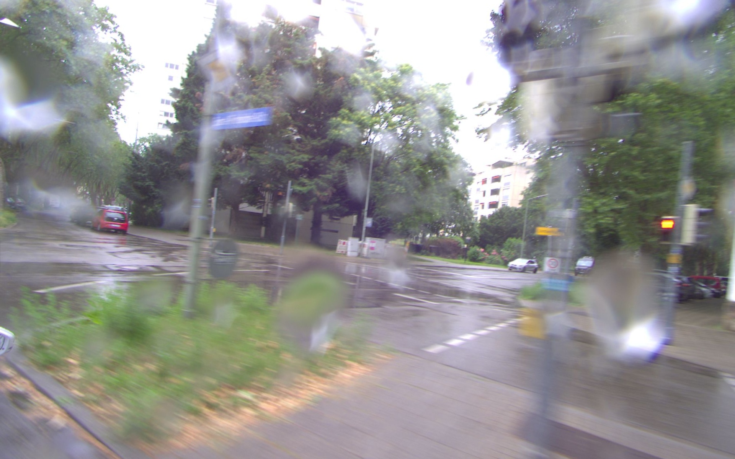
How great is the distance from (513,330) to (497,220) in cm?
5723

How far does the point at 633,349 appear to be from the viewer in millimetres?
8070

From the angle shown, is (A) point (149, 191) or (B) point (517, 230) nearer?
(A) point (149, 191)

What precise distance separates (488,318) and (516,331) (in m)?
1.00

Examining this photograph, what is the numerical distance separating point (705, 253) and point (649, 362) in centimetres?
5246

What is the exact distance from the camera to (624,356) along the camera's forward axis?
715cm

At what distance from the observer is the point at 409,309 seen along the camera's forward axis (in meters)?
9.05

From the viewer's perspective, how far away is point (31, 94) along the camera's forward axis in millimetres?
20961

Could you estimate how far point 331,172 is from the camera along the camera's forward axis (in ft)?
94.0

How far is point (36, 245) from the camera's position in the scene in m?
12.9

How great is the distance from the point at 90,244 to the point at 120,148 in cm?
7444

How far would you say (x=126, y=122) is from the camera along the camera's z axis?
50.7m

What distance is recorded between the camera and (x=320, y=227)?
35.4m

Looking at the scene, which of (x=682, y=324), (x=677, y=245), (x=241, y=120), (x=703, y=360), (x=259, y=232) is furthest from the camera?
(x=259, y=232)

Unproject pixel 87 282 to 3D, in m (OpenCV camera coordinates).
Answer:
(-5.37, 0.77, 7.19)

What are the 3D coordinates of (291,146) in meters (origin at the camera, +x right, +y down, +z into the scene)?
(-5.90, -6.84, 28.75)

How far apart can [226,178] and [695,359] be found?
85.8 ft

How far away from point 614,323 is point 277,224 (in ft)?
102

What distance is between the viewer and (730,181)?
35344 mm

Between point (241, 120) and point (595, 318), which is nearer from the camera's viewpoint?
point (241, 120)

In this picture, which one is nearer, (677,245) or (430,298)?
(677,245)

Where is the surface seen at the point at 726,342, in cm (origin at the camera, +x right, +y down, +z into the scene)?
(890, 246, 941)

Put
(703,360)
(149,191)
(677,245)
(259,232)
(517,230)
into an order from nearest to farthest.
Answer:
(703,360) → (677,245) → (149,191) → (259,232) → (517,230)
